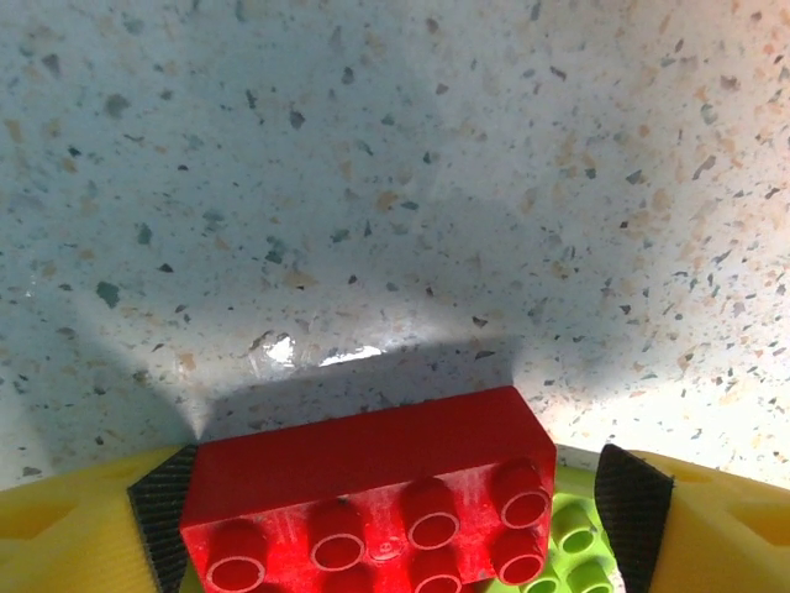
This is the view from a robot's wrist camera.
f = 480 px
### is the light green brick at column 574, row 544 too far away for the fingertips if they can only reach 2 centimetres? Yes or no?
Yes

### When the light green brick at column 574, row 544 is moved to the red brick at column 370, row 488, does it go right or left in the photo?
Left

